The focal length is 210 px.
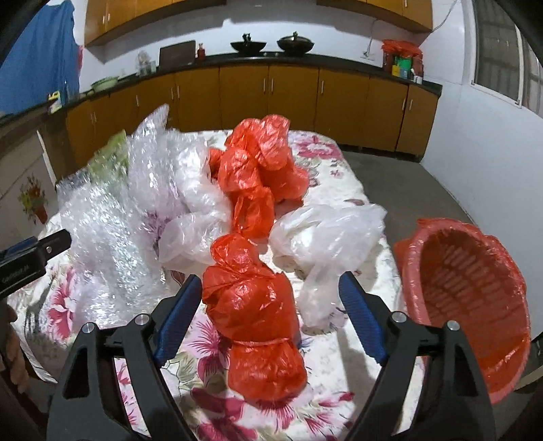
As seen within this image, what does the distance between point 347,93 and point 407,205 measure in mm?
948

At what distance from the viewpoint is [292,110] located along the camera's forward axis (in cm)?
145.5

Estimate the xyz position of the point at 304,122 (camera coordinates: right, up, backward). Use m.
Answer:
(0.266, 0.778, -1.518)

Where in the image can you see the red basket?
(475, 305)

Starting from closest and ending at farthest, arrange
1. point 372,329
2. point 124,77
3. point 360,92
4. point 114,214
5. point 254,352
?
point 372,329 → point 254,352 → point 114,214 → point 360,92 → point 124,77

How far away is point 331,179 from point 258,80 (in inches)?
55.88

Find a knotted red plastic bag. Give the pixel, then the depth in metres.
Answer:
(255, 305), 0.112 metres

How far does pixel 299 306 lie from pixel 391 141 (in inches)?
74.92

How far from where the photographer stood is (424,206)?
1.11 metres

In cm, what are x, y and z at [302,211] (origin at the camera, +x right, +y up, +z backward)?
(2.8, 0.8, -18.1)

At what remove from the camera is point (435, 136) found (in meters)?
1.35

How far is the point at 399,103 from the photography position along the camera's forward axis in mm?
1298

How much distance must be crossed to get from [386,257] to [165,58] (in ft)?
8.12

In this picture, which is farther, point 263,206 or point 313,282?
point 263,206

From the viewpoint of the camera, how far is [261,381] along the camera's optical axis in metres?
0.09

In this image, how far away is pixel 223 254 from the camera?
143 millimetres

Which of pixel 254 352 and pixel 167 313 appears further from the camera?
pixel 254 352

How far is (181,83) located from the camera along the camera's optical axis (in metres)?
1.30

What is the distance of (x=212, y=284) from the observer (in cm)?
12.9
